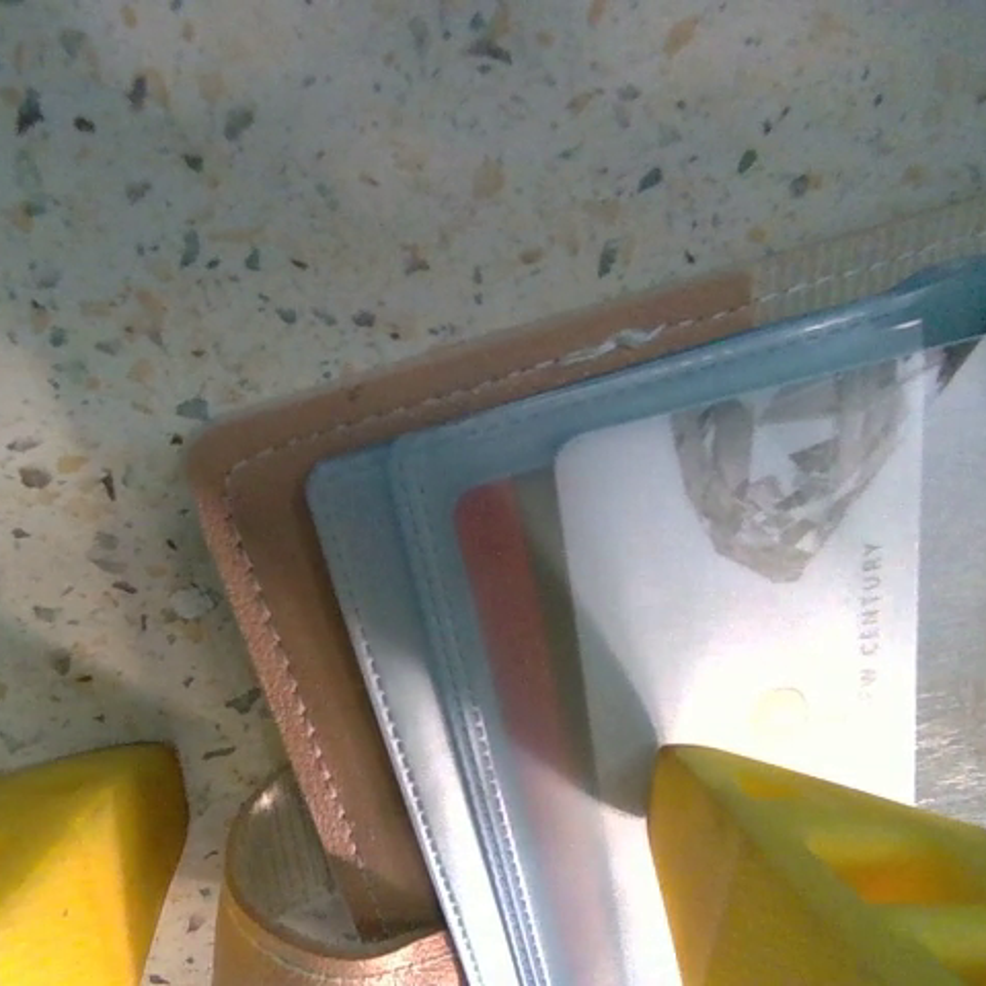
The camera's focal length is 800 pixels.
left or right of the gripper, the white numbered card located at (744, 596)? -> Right, as far as I can tell.
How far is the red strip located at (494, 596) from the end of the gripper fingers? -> I'd put it at 2.8 cm.
